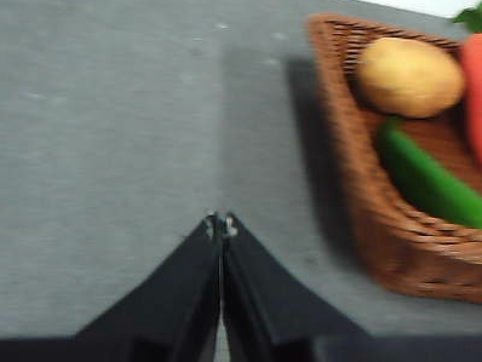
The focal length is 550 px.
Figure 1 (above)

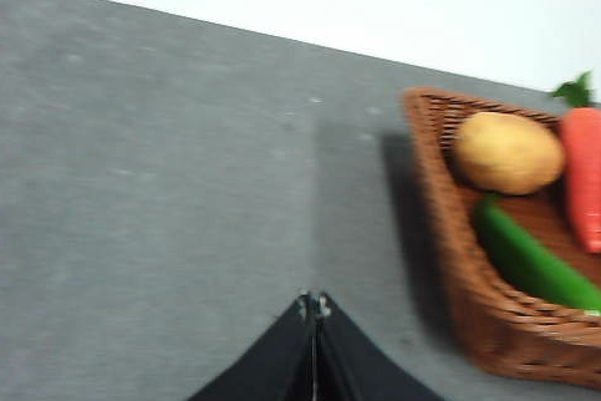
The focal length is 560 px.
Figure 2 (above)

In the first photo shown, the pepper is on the right.
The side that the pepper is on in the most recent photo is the right.
